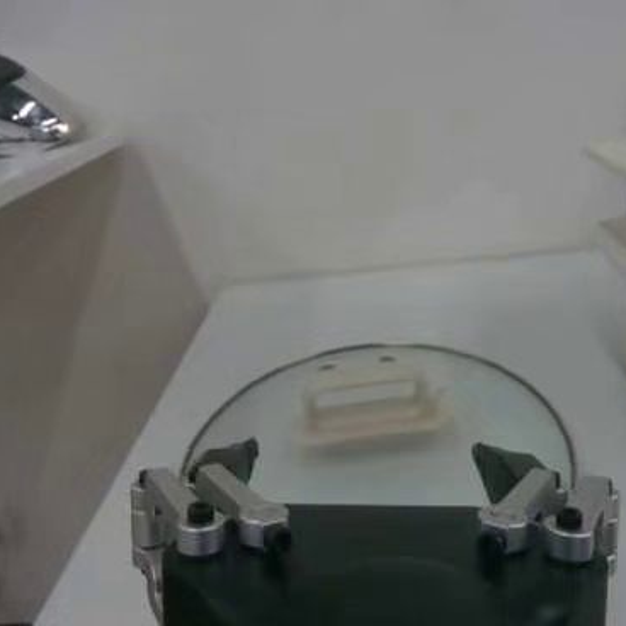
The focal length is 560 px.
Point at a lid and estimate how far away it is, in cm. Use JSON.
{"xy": [366, 417], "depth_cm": 39.0}
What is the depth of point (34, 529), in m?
0.94
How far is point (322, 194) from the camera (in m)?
0.65
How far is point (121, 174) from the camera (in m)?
0.65
